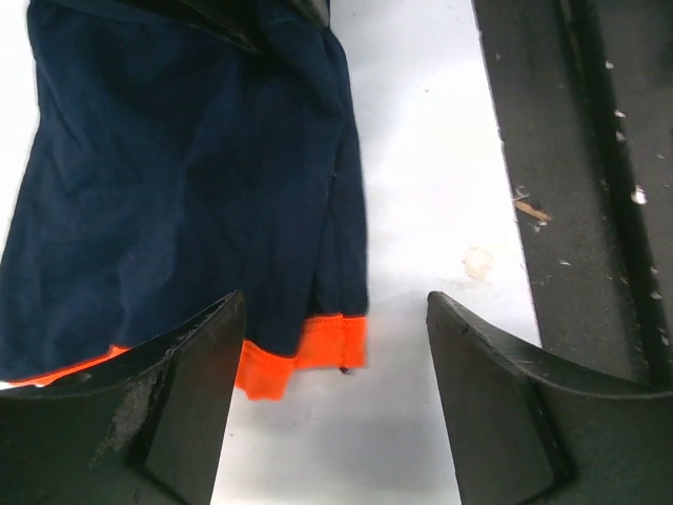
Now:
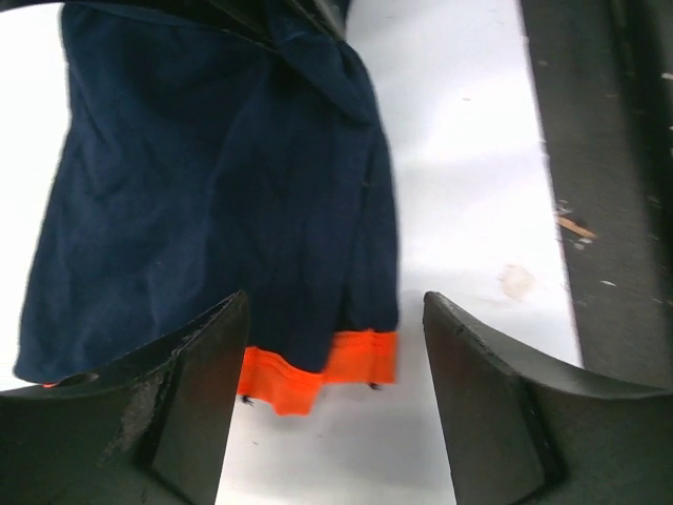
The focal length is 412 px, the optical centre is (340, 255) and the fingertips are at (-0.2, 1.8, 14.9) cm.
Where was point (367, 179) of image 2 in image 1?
[335, 168]
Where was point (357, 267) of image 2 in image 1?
[326, 254]
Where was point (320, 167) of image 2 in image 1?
[289, 159]
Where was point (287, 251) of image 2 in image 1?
[258, 240]
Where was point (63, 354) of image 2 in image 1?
[33, 350]
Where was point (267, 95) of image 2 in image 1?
[236, 89]
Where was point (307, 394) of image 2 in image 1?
[279, 378]
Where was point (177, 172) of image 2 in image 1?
[147, 166]
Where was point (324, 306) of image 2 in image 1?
[295, 292]
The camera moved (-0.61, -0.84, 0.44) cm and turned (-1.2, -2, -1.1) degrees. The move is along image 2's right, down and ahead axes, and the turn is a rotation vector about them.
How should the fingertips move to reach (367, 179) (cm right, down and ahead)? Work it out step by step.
Match in image 1: (335, 168)
Lens distortion: small
Corrected for the turn = (335, 168) rotated by (1.2, 2, 1.1) degrees = (351, 159)
Disparity in y = 159 - 179 = -20 px
Pixels from centre = 159 - 255 = -96 px
Depth = (focal length * move down - pixels from centre * move ahead) / disparity = (412 * (-0.84) - (-96) * 0.44) / (-20) = (-346.08 - (-42.24)) / (-20) = -303.84 / (-20) = 15.2 cm
Right of the camera = (x - centre x) * depth / focal length = (367 - 340) * 15.2 / 412 = 1.0 cm
Down from the camera = (y - centre y) * depth / focal length = (179 - 255) * 15.2 / 412 = -2.8 cm
From the fingertips = (right, down, depth) - fingertips = (1.0, -2.8, 15.2) - (-0.2, 1.8, 14.9) = (1.2, -4.6, 0.3) cm
Between the fingers? no
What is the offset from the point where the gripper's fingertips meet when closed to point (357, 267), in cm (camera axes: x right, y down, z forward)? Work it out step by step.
Match in image 1: (326, 254)
Lens distortion: small
Corrected for the turn = (326, 254) rotated by (1.2, 2, 1.1) degrees = (340, 245)
Disparity in y = 245 - 267 = -22 px
Pixels from centre = 245 - 255 = -10 px
Depth = (focal length * move down - pixels from centre * move ahead) / disparity = (412 * (-0.84) - (-10) * 0.44) / (-22) = (-346.08 - (-4.4)) / (-22) = -341.68 / (-22) = 15.5 cm
Right of the camera = (x - centre x) * depth / focal length = (357 - 340) * 15.5 / 412 = 0.6 cm
Down from the camera = (y - centre y) * depth / focal length = (267 - 255) * 15.5 / 412 = 0.5 cm
From the fingertips = (right, down, depth) - fingertips = (0.6, 0.5, 15.5) - (-0.2, 1.8, 14.9) = (0.8, -1.3, 0.6) cm
Between the fingers? maybe
